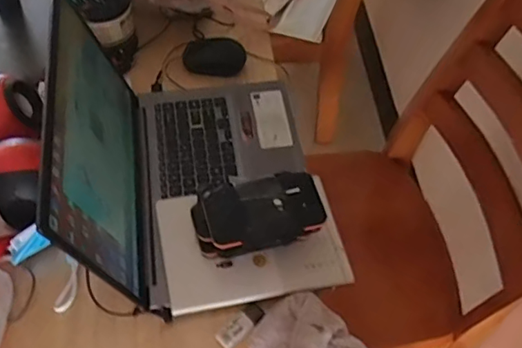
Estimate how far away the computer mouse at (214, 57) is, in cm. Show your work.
Edge pixels: (182, 52), (246, 59)
Physical size ~ 9.6 cm
Size in pixels = sqrt((246 - 182)**2 + (59 - 52)**2) = 64 px
Focal length ~ 540 px
Distance from the camera = focal length * physical size / size in pixels = 540 * 9.6 / 64 = 81.0 cm
